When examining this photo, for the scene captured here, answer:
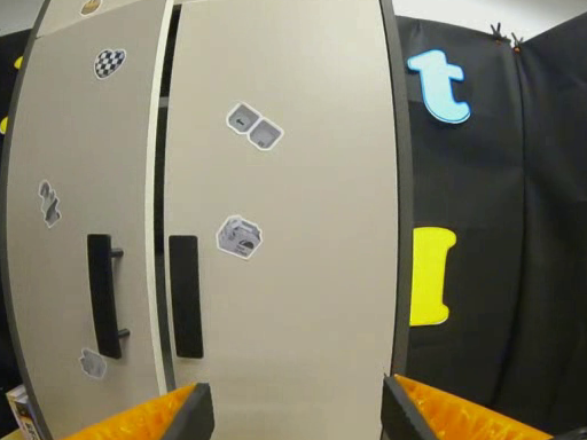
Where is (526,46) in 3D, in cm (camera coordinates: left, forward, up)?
(-84.3, 98.3, 70.7)

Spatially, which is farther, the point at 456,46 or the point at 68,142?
the point at 456,46

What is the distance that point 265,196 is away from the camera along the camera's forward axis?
37.6cm

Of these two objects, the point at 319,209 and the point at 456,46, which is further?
the point at 456,46

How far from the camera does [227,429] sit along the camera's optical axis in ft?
1.245

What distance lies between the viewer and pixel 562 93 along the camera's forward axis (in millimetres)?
842

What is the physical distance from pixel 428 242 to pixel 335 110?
2.443ft

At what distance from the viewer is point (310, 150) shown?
1.226 ft

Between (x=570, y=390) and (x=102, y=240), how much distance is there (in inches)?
46.76

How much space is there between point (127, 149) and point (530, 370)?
124.5 centimetres

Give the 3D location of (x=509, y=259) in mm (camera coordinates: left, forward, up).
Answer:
(-684, 1010, -141)

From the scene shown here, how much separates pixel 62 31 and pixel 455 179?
1.038m

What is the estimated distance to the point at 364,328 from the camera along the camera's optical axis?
0.372 metres

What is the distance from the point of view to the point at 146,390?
0.375 m

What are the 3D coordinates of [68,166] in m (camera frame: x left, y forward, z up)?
(0.274, 0.381, 0.074)

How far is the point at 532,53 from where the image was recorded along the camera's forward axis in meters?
0.957

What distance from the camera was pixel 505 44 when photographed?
1.061 metres

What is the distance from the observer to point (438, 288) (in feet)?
3.286

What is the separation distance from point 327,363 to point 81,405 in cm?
34.9

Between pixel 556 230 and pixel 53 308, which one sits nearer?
pixel 53 308

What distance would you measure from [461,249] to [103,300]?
0.962 m
